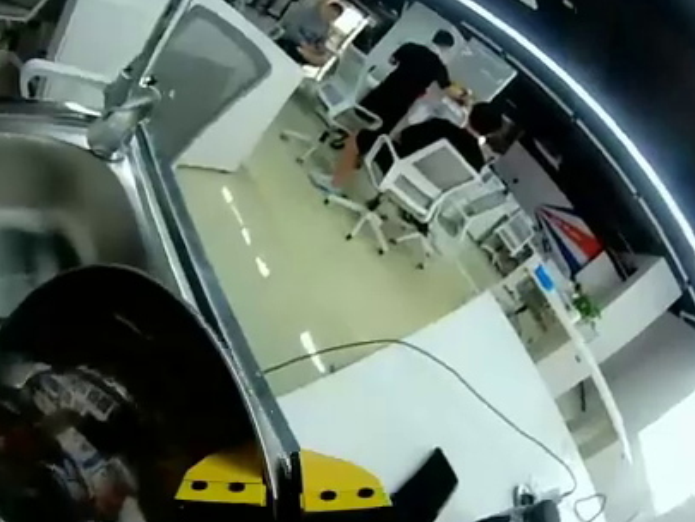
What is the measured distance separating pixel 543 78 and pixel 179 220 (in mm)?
4706

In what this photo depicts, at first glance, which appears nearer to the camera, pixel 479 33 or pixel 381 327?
pixel 381 327

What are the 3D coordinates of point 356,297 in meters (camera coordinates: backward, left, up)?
(-2.146, -0.053, -0.217)

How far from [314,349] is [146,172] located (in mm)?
1375

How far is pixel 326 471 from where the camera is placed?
0.282 ft

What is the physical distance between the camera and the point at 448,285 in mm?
3374

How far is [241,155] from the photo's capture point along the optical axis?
77.46 inches

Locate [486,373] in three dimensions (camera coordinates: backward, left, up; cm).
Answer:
(-78.7, -33.5, -25.9)

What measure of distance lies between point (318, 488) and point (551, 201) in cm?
572.6

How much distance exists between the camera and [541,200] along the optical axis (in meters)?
4.87

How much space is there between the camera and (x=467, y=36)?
12.137ft

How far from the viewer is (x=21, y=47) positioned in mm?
1081

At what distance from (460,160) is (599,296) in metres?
4.06

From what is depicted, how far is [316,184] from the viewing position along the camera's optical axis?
9.023 feet

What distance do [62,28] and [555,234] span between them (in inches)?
228.41

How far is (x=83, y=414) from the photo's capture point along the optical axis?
0.13 meters

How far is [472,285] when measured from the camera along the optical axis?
395.8cm

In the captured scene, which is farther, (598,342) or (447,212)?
(598,342)

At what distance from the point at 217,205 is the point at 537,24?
3502 millimetres

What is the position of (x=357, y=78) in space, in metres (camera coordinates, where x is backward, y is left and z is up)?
(-2.752, -0.129, 1.510)

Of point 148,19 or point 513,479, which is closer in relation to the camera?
point 513,479

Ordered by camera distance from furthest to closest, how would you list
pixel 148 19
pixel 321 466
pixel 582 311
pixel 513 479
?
pixel 582 311, pixel 148 19, pixel 513 479, pixel 321 466

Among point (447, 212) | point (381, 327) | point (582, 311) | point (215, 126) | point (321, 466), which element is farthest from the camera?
point (582, 311)
